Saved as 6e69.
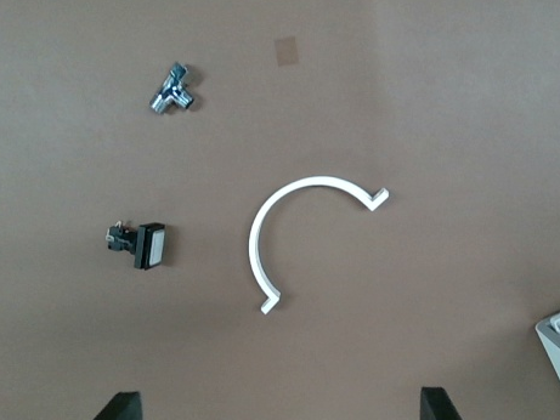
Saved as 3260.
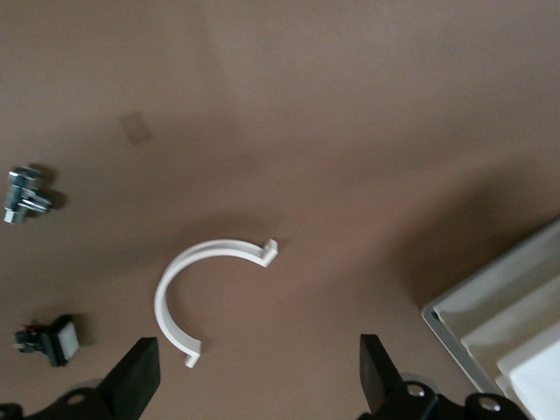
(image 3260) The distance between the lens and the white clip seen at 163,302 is 0.400 m.
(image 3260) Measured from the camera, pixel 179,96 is 0.337 m away.
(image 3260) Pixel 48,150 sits 0.338 m from the camera.
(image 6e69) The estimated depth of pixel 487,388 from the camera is 0.553 m.
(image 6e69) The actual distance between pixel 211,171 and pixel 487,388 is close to 0.425 m.
